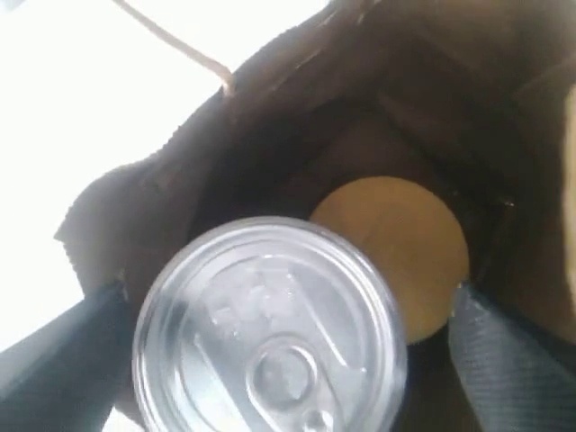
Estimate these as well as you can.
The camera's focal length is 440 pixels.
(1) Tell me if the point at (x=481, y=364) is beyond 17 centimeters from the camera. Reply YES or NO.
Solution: NO
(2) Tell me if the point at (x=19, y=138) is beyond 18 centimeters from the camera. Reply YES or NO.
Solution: YES
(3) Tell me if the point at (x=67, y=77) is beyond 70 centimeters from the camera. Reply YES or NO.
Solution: NO
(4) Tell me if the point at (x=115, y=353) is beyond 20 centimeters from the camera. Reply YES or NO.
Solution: NO
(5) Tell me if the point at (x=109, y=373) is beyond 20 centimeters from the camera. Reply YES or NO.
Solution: NO
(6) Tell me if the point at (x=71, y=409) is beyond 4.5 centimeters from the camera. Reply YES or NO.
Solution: YES
